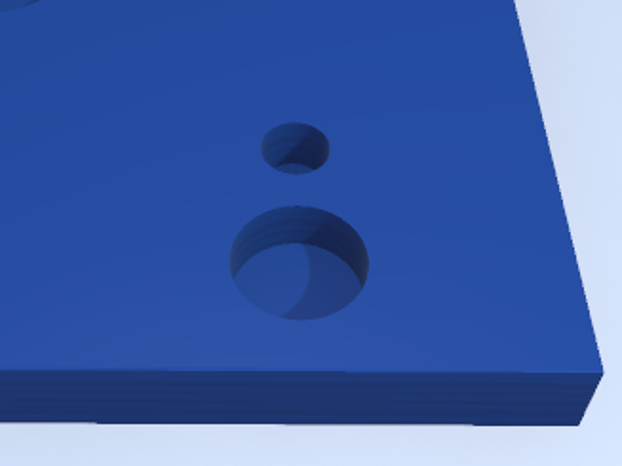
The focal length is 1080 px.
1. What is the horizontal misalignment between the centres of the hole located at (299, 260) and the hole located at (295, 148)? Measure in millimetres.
34
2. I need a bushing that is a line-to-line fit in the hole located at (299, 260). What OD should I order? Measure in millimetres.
32
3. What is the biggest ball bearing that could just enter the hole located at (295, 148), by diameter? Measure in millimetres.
17
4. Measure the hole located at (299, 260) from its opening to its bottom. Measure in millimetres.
15
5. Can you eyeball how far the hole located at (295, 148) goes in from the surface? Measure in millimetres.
16
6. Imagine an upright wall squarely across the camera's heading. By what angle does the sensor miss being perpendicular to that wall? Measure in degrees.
37
